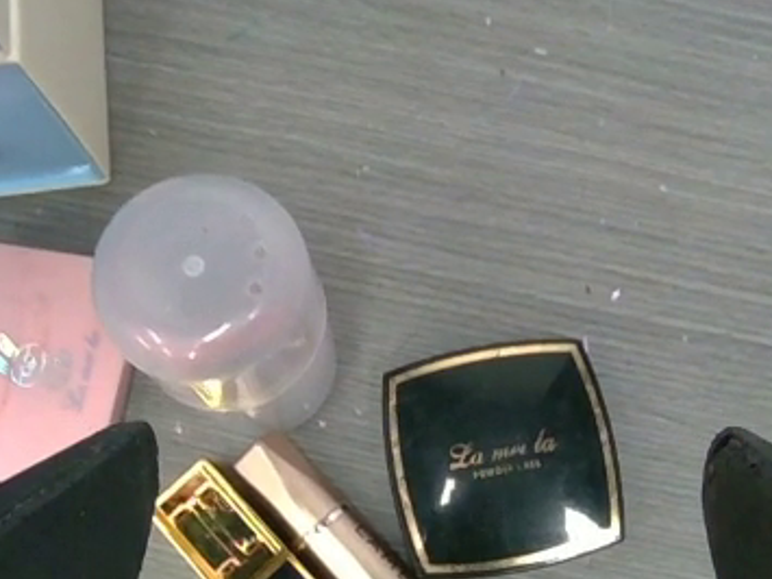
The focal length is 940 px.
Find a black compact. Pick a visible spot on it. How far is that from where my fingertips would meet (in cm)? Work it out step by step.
Where the fingertips would meet: at (421, 448), depth ≈ 14.9 cm
Black compact: at (494, 421), depth ≈ 27.6 cm
Ahead = object depth - fingertip depth = 27.6 - 14.9 = 12.7 cm
Right of the fingertips ≈ 1.9 cm
Down from the fingertips ≈ 0.8 cm
Total distance = √(ahead² + right² + down²) = √(12.7² + 1.9² + 0.8²) = 12.9 cm
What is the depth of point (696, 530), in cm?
29.0
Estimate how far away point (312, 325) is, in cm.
22.8
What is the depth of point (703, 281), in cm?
30.9
